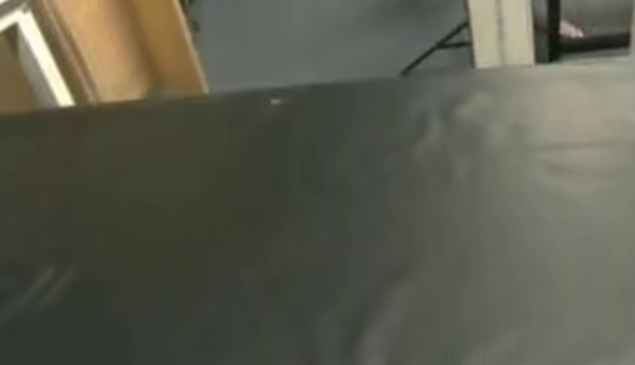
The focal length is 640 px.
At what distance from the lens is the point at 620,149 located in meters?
0.369

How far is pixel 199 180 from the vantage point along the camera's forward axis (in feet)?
1.499

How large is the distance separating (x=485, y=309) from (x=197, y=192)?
226mm

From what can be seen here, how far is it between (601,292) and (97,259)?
292mm

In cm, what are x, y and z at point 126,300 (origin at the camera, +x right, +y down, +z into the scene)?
(-10.5, 6.6, 36.3)

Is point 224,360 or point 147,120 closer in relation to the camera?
point 224,360

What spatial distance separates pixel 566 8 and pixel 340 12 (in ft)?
3.552

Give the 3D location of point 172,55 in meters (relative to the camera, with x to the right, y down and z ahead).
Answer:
(-0.488, -0.431, 2.330)

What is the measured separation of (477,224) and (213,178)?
194mm

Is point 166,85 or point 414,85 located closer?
point 414,85

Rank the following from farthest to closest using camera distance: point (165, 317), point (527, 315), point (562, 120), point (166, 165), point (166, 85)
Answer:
1. point (166, 85)
2. point (166, 165)
3. point (562, 120)
4. point (165, 317)
5. point (527, 315)

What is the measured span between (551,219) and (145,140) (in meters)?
0.330

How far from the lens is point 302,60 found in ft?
9.078

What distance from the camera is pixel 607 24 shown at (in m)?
2.411

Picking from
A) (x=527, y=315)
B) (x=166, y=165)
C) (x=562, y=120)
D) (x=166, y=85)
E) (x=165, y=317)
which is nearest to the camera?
(x=527, y=315)

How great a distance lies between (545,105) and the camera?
433 mm

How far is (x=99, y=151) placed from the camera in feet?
1.741

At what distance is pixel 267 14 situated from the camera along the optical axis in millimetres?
3405

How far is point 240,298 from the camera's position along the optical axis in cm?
34.1

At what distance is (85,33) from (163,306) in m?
1.997

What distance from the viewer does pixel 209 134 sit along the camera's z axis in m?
0.511

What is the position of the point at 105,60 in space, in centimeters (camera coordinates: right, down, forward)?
(-69.0, -39.3, 225.9)

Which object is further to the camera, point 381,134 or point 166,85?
point 166,85
